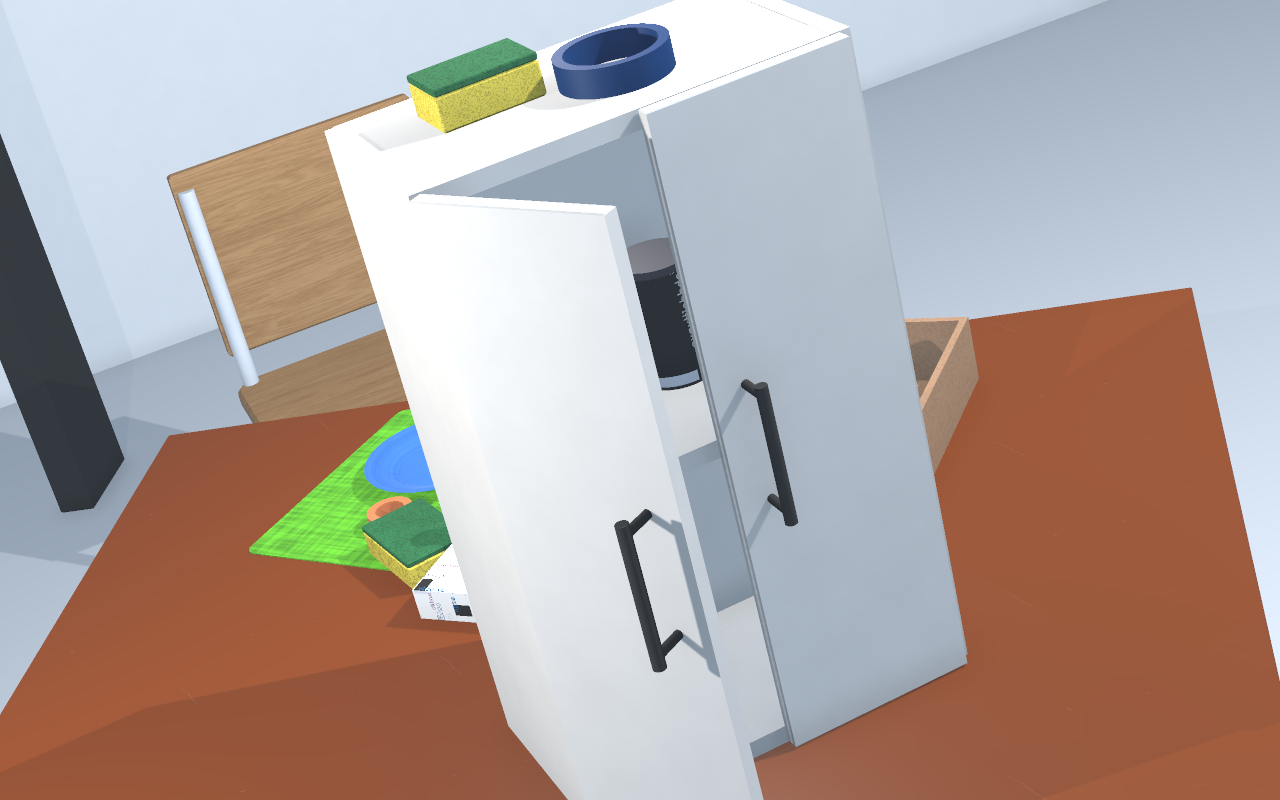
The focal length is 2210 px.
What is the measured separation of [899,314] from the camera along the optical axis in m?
1.778

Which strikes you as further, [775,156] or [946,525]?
[946,525]

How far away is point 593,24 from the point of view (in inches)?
208.46

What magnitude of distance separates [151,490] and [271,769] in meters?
0.648

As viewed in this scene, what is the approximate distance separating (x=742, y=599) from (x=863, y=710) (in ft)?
0.699

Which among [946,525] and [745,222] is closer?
[745,222]

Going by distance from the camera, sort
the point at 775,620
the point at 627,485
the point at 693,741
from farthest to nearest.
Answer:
1. the point at 775,620
2. the point at 693,741
3. the point at 627,485

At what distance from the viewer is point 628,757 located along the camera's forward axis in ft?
5.755

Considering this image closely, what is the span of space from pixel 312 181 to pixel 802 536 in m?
2.051

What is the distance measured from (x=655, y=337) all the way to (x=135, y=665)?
74.8 centimetres

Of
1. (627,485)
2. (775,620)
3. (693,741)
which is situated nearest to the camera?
(627,485)

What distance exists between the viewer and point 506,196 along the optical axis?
6.008 ft

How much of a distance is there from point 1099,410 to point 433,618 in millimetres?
710

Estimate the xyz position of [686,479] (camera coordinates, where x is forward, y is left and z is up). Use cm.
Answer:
(200.3, -4.2, -7.2)

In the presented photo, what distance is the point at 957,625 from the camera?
6.285ft

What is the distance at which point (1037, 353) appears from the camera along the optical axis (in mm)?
2405

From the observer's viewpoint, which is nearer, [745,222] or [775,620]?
[745,222]

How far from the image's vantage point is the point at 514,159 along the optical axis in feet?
5.262

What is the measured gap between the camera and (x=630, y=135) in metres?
1.861

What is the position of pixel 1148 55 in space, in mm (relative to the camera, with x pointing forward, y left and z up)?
(5413, -1243, 842)

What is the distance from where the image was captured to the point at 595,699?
174.0 centimetres

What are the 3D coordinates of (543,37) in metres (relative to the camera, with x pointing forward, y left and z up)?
(5.259, 0.229, 0.861)

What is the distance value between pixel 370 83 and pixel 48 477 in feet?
4.065
